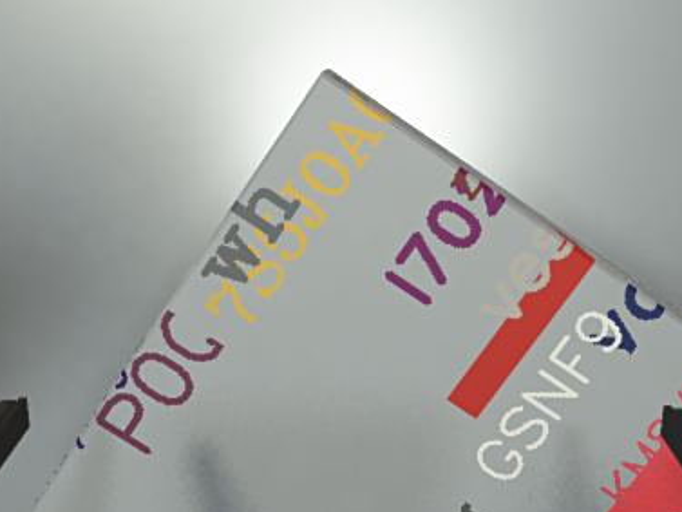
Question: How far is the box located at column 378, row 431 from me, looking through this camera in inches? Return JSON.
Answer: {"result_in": 7.2}

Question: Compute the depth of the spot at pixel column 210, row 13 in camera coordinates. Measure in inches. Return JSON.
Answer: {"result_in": 8.2}

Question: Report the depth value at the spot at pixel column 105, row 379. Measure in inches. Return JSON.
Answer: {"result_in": 8.9}

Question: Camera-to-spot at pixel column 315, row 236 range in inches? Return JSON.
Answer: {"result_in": 6.9}

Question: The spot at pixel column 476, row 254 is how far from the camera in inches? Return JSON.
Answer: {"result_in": 6.9}

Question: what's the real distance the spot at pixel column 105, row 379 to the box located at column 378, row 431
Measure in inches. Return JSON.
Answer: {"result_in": 3.1}

